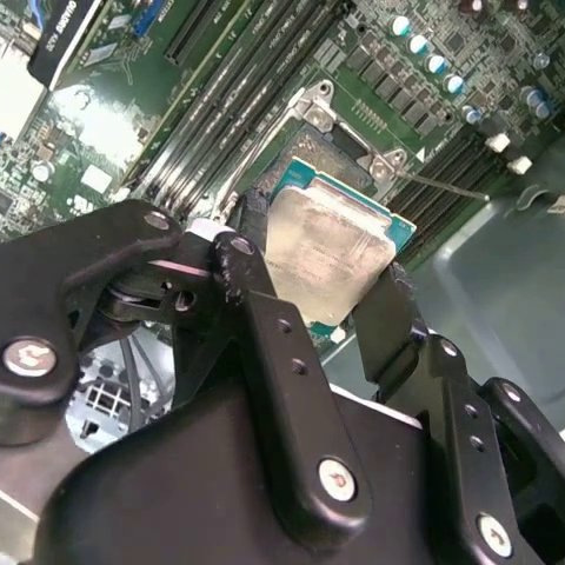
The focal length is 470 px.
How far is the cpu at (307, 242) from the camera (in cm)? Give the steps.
Real size ≈ 4.0 cm
Edges: (267, 217), (372, 283)
Size in the image = √((372 - 267)² + (283 - 217)²) = 124 px
Depth = focal length · real size / size in the image = 470 · 4.0 / 124 = 15.2 cm
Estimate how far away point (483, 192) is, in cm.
27.3
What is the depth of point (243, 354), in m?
0.08
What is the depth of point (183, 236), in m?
0.12
